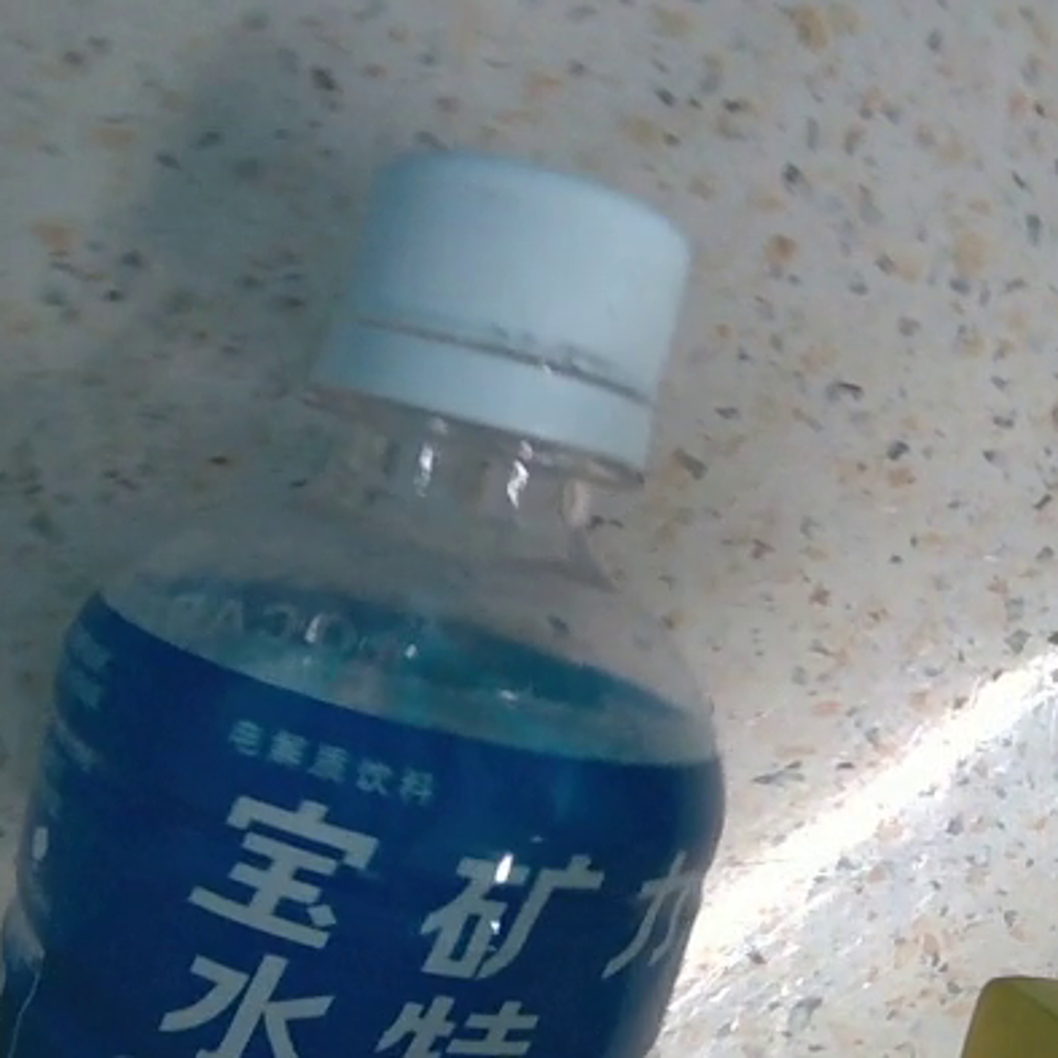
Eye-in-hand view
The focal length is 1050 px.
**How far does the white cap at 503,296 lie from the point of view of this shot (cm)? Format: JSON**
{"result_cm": 8.2}

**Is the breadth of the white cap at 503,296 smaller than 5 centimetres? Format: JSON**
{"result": true}

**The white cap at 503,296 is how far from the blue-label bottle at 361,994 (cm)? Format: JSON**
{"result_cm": 5.4}

